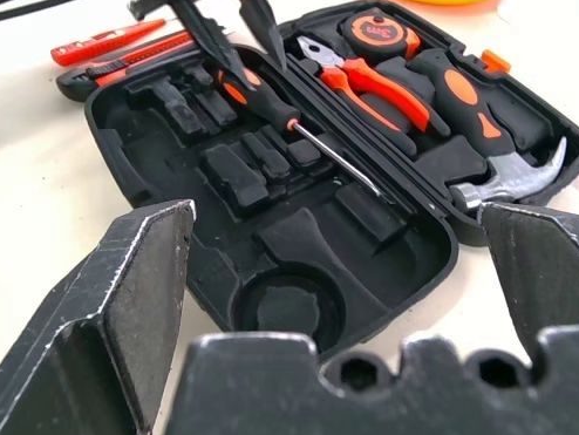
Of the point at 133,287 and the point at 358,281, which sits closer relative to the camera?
the point at 133,287

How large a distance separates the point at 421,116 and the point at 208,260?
0.182 meters

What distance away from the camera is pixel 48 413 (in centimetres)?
5.6

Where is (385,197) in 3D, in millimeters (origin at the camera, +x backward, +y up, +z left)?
(-284, 12, -59)

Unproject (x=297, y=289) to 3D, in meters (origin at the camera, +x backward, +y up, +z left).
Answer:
(-0.248, -0.038, -0.004)

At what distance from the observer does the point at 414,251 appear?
0.271 meters

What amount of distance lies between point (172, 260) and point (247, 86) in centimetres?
26.0

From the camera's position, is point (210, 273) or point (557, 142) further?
point (557, 142)

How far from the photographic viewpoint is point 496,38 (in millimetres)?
447

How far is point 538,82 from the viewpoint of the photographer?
0.407 meters

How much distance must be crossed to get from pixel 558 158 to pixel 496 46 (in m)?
0.187

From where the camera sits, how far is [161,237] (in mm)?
83

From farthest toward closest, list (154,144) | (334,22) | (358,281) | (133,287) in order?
(334,22) > (154,144) > (358,281) > (133,287)

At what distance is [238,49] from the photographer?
356mm

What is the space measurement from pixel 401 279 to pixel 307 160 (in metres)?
0.095

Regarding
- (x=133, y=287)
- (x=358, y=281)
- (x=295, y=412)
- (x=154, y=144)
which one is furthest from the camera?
(x=154, y=144)

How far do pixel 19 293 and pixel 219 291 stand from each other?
4.51 inches

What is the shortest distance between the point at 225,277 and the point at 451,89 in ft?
0.712

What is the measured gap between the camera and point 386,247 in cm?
27.2

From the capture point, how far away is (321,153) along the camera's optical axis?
0.995 feet

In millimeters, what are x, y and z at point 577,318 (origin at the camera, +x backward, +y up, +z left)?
(-68, -15, -43)

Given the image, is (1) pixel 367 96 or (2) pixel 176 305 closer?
(2) pixel 176 305

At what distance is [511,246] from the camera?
8.9 centimetres
